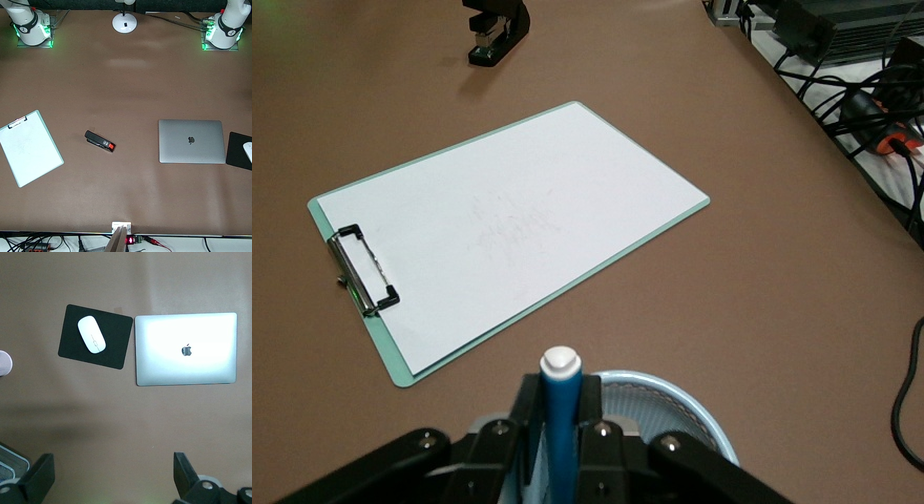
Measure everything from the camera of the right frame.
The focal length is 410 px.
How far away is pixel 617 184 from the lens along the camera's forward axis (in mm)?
401

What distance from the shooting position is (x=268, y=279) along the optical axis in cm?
31.5

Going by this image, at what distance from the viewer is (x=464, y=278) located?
1.051 feet

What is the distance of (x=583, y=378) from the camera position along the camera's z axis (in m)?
0.151

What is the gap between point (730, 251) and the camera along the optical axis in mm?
353

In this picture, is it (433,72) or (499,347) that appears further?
(433,72)

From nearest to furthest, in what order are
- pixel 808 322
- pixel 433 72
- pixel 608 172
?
1. pixel 808 322
2. pixel 608 172
3. pixel 433 72

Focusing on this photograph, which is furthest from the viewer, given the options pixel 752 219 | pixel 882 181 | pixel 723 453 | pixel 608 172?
pixel 882 181

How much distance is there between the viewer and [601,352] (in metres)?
0.287

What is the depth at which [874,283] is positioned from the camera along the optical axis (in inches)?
13.27

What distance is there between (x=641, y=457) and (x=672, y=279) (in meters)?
0.227

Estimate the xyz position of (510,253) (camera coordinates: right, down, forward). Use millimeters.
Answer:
(-67, 0, 339)

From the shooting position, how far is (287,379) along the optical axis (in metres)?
0.265

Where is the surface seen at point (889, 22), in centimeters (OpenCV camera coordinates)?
(43.3, -33.6, 58.5)

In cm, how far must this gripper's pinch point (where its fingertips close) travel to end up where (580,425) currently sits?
4.0

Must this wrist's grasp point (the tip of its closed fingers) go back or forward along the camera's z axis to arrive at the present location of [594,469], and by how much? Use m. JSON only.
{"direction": "back", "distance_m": 0.069}

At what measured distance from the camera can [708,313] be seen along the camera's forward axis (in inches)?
12.28

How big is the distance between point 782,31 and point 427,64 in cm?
54.7

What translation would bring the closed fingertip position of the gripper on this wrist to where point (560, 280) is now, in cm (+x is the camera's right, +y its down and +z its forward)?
(-1.2, -3.8, 15.9)

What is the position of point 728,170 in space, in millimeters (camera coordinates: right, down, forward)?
(145, -87, 426)

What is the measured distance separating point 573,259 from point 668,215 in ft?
0.338

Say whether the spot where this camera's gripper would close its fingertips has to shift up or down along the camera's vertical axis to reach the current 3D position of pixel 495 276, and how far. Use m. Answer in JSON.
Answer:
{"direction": "up", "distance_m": 0.042}

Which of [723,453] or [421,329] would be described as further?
[421,329]

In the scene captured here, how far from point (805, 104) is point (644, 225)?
342 millimetres

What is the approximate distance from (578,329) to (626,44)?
0.489m

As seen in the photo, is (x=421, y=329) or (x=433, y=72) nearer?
(x=421, y=329)

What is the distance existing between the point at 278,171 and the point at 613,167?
0.332 metres
